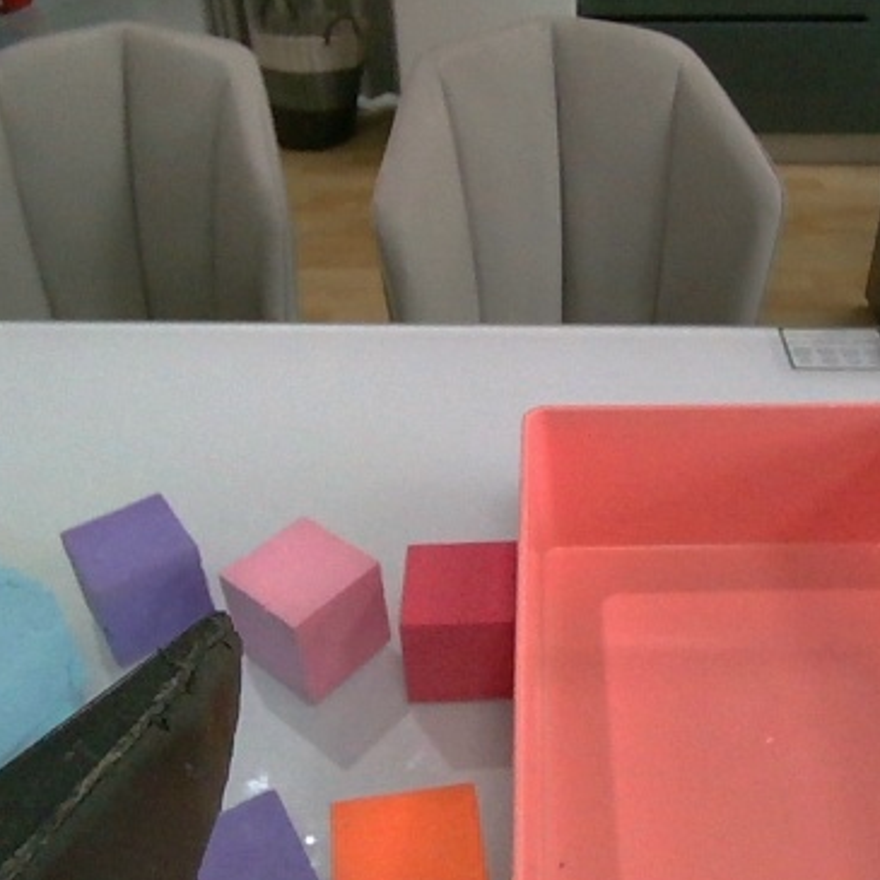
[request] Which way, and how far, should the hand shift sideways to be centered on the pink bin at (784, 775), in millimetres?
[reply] 108 right
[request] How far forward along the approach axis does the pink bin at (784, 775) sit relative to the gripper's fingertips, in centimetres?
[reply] 26.0
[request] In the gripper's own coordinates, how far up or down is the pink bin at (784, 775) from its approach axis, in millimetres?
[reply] 331 down
